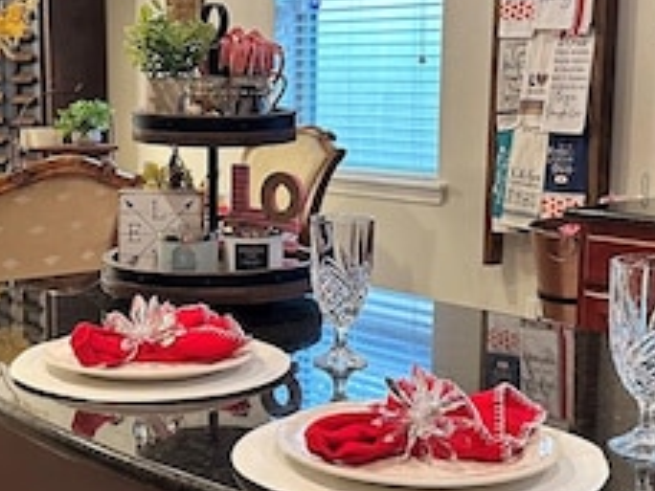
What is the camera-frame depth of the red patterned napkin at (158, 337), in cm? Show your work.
Opposite edges: (68, 339), (244, 332)
True size across the view ≈ 22.3 cm
Apparent size = √((244 - 68)² + (339 - 332)²) = 176 px
Focal length ≈ 1300 px
Distance = focal length · true size / apparent size = 1300 · 22.3 / 176 = 164.7 cm
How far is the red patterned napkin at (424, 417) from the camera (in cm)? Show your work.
Opposite edges: (305, 428), (545, 420)
True size across the view ≈ 23.0 cm
Apparent size = √((545 - 305)² + (428 - 420)²) = 240 px
Distance = focal length · true size / apparent size = 1300 · 23.0 / 240 = 124.6 cm
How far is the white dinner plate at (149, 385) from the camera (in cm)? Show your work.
Opposite edges: (7, 371), (287, 375)
True size across the view ≈ 34.2 cm
Apparent size = √((287 - 7)² + (375 - 371)²) = 280 px
Distance = focal length · true size / apparent size = 1300 · 34.2 / 280 = 158.8 cm
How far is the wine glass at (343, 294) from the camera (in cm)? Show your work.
Opposite edges: (342, 215), (342, 396)
True size across the view ≈ 24.0 cm
Apparent size = 396 - 215 = 181 px
Distance = focal length · true size / apparent size = 1300 · 24.0 / 181 = 172.4 cm
